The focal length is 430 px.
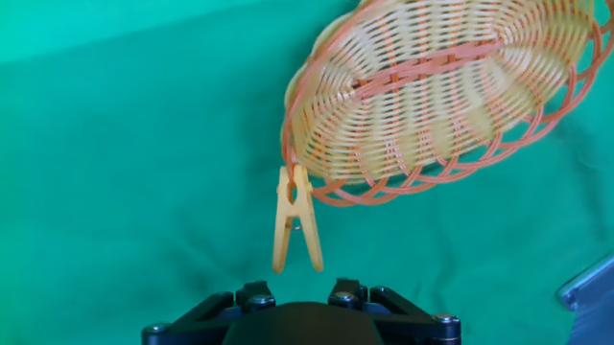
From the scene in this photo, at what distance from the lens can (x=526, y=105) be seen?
297 millimetres

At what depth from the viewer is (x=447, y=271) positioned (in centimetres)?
45.5

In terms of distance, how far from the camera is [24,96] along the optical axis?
0.676ft

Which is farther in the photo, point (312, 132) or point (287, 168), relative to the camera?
point (312, 132)

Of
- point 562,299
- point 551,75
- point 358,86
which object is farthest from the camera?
point 562,299

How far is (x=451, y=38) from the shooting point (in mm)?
261

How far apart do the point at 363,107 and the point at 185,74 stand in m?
0.107

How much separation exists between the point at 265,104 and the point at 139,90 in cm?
6.8

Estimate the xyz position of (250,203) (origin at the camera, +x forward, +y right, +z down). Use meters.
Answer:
(0.299, -0.041, 0.024)

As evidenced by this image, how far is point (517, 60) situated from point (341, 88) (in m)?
0.125

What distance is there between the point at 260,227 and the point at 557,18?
23.7 centimetres

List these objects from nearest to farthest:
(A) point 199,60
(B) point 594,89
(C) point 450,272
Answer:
(A) point 199,60, (B) point 594,89, (C) point 450,272

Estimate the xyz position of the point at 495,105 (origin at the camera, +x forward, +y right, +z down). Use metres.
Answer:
(0.300, 0.128, -0.043)

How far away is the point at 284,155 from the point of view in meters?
0.226

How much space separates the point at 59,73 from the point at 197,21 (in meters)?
0.069

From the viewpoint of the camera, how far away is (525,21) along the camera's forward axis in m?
0.270

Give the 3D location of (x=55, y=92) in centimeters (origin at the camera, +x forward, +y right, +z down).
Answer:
(21.0, -12.3, -3.7)

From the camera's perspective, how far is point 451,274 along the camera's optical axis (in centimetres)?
46.0

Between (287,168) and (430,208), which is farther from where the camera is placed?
(430,208)

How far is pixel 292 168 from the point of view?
23.6cm

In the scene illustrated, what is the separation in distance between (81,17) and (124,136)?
2.59 inches

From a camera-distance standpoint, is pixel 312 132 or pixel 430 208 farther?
pixel 430 208

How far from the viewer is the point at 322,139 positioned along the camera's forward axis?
266mm
